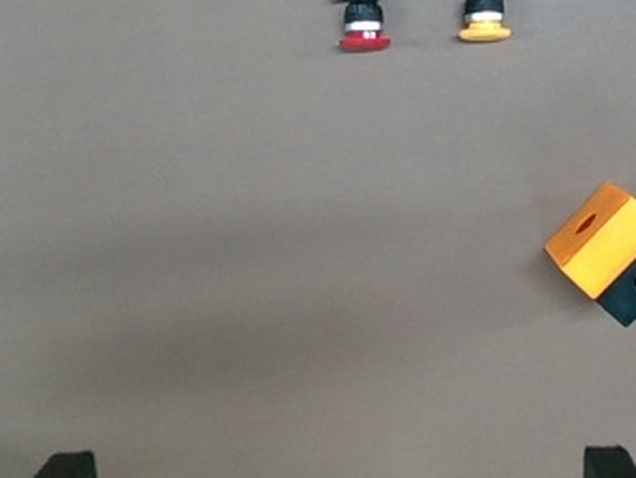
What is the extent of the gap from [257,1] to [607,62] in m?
0.27

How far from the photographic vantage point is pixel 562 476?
0.68m

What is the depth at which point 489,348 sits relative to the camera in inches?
26.12

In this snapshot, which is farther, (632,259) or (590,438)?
(590,438)

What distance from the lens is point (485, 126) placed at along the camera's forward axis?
2.046 feet

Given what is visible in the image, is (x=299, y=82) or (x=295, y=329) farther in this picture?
(x=295, y=329)

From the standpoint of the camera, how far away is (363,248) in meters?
0.66

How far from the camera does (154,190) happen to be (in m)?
0.66

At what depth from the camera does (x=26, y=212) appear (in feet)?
2.22

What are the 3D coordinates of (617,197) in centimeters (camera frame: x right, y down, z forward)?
(21.6, -3.0, 57.9)

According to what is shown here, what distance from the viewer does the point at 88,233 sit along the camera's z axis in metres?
0.68

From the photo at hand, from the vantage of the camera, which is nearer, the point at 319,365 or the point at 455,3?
the point at 455,3

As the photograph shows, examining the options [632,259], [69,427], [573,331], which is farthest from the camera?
[69,427]

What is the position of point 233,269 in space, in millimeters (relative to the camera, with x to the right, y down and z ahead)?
(-66, 23, 670)

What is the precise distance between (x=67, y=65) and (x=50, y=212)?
0.12 meters

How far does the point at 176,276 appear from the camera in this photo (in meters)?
0.68

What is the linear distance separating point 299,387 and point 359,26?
0.29m

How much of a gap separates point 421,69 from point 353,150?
82 millimetres

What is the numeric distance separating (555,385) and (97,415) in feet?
1.23

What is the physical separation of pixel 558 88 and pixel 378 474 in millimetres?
346

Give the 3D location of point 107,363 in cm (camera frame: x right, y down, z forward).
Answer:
(-16.8, 9.9, 69.8)

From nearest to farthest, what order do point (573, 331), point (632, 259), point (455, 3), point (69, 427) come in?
1. point (632, 259)
2. point (455, 3)
3. point (573, 331)
4. point (69, 427)

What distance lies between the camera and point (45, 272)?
0.69 metres
